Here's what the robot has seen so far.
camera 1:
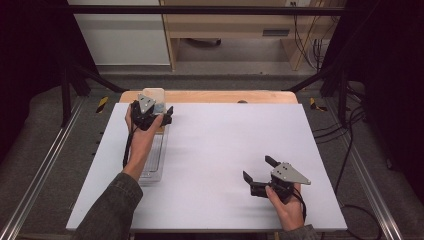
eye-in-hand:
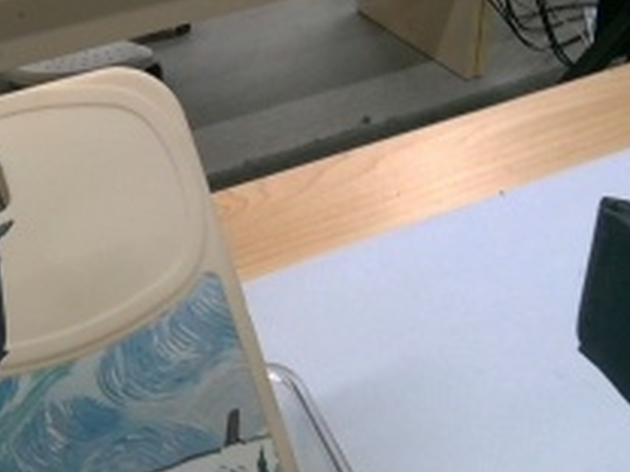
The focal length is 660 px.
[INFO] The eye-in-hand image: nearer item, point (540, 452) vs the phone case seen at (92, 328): the phone case seen at (92, 328)
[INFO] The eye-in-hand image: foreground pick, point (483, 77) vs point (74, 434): point (74, 434)
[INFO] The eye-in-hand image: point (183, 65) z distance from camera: 1944 mm
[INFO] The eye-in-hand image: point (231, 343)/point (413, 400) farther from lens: point (413, 400)
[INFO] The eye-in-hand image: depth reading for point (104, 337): 143 mm
